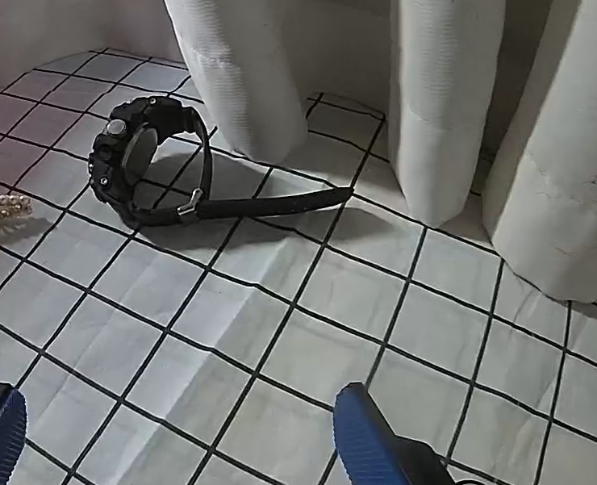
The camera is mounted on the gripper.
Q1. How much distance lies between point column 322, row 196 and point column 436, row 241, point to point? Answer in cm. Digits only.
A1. 6.7

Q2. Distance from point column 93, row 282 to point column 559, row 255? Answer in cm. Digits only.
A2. 23.5

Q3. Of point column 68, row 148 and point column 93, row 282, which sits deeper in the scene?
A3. point column 68, row 148

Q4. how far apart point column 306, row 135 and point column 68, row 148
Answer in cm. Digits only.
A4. 15.1

